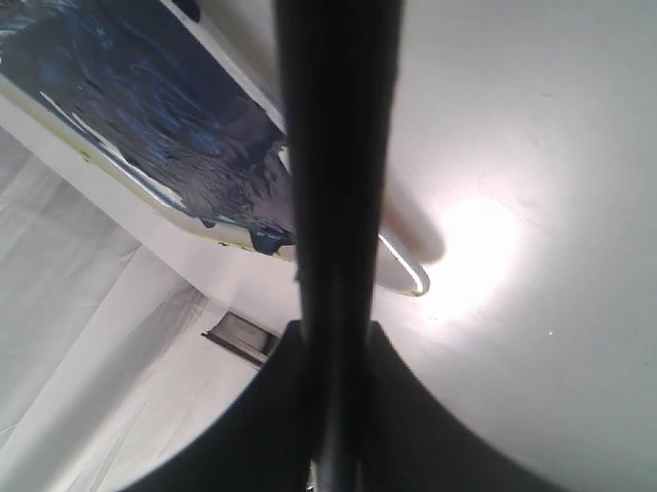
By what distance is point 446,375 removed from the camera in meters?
0.41

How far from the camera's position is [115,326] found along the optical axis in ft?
2.88

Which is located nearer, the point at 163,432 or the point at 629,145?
the point at 629,145

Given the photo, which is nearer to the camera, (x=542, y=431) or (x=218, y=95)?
(x=218, y=95)

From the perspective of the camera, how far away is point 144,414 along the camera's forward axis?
1068 mm

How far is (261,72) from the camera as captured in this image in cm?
14.8

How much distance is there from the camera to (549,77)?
105mm

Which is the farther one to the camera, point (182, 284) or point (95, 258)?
point (182, 284)

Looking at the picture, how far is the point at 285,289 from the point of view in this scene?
1.530ft

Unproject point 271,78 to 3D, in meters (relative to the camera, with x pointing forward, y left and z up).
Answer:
(0.151, 0.017, 0.043)

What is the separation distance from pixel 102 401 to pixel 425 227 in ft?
3.01

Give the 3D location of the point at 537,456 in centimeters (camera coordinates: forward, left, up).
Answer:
(49.7, -20.3, -22.8)

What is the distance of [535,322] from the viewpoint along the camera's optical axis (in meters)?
0.22

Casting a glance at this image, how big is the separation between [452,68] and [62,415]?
93.8 cm

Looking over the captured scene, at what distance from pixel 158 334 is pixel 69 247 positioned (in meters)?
0.34

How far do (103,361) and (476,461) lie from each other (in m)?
0.94

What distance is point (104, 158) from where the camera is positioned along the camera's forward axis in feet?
1.18
